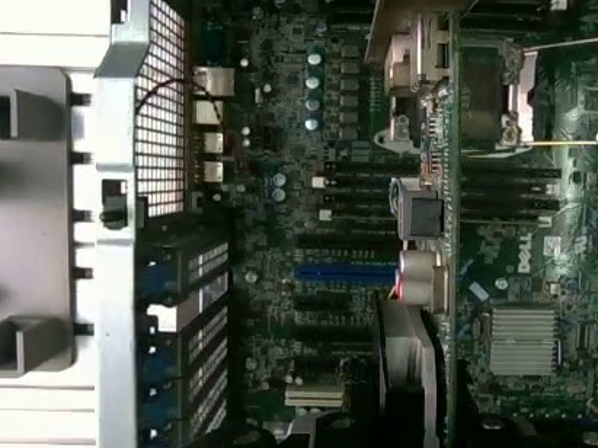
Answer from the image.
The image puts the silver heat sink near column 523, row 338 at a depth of 37.7 centimetres.
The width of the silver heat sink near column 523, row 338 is 4.3 centimetres.
